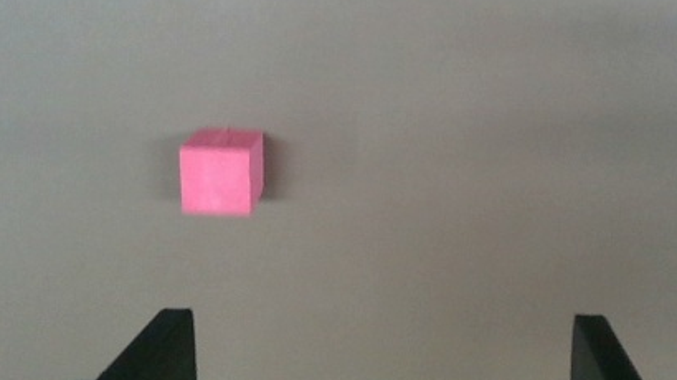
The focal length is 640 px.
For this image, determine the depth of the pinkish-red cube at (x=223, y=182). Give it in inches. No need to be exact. 22
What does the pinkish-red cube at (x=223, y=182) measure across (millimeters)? 68
